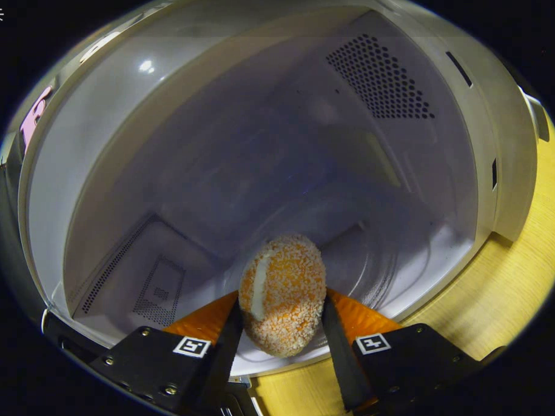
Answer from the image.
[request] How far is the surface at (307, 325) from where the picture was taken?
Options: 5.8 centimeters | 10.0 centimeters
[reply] 10.0 centimeters
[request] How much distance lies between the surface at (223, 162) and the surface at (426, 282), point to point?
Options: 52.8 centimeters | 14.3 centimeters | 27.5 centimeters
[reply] 27.5 centimeters
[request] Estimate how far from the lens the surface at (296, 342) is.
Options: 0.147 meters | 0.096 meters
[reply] 0.096 meters
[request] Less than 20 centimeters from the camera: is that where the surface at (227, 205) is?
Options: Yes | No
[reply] No
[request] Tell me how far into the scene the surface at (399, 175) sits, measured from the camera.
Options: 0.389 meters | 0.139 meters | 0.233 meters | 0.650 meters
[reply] 0.139 meters
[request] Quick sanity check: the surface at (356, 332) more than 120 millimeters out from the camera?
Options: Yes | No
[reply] No
